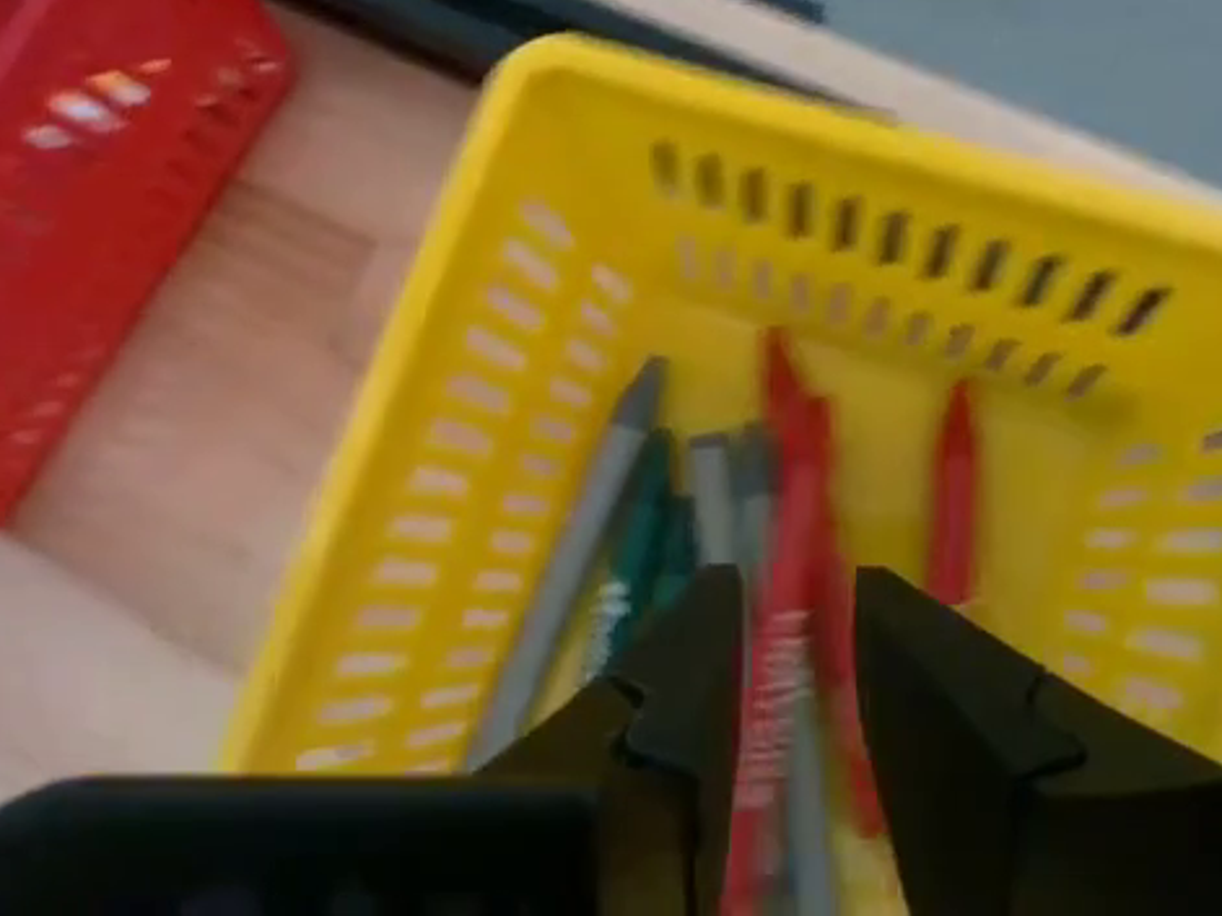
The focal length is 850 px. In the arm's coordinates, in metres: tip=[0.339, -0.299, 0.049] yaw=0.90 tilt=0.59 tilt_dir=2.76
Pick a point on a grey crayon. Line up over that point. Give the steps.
Grey crayon: pixel (585, 528)
Spot straight below the gripper: (826, 603)
Error right in the image ~ -0.043 m
Error up in the image ~ 0.013 m
Image right, in the arm's axes = (cos(yaw), sin(yaw)) = (cos(0.90), sin(0.90)) = (0.622, 0.783)
Image up, in the arm's axes = (-sin(yaw), cos(yaw)) = (-0.783, 0.622)
Move = error right * image right + error up * image up = -0.043 * (0.622, 0.783) + 0.013 * (-0.783, 0.622) = (-0.037, -0.026) m
Target = tip + move = (0.339, -0.299) + (-0.037, -0.026) = (0.302, -0.325) m
Length of the move = sqrt((-0.037)**2 + (-0.026)**2) = 0.045 m
Lined up before moving (within 0.02 m)? 0.045 >= 0.02, so no
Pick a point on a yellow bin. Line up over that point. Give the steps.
Yellow bin: pixel (683, 206)
Spot straight below the gripper: (826, 603)
Error right in the image ~ -0.019 m
Error up in the image ~ 0.061 m
Image right, in the arm's axes = (cos(yaw), sin(yaw)) = (cos(0.90), sin(0.90)) = (0.622, 0.783)
Image up, in the arm's axes = (-sin(yaw), cos(yaw)) = (-0.783, 0.622)
Move = error right * image right + error up * image up = -0.019 * (0.622, 0.783) + 0.061 * (-0.783, 0.622) = (-0.060, 0.023) m
Target = tip + move = (0.339, -0.299) + (-0.060, 0.023) = (0.279, -0.276) m
Length of the move = sqrt((-0.060)**2 + 0.023**2) = 0.064 m
Lined up before moving (within 0.02 m)? 0.064 >= 0.02, so no
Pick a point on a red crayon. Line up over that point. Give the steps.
Red crayon: pixel (953, 452)
Spot straight below the gripper: (826, 603)
Error right in the image ~ 0.023 m
Error up in the image ~ 0.026 m
Image right, in the arm's axes = (cos(yaw), sin(yaw)) = (cos(0.90), sin(0.90)) = (0.622, 0.783)
Image up, in the arm's axes = (-sin(yaw), cos(yaw)) = (-0.783, 0.622)
Move = error right * image right + error up * image up = 0.023 * (0.622, 0.783) + 0.026 * (-0.783, 0.622) = (-0.006, 0.034) m
Target = tip + move = (0.339, -0.299) + (-0.006, 0.034) = (0.333, -0.265) m
Length of the move = sqrt((-0.006)**2 + 0.034**2) = 0.035 m
Lined up before moving (within 0.02 m)? 0.035 >= 0.02, so no
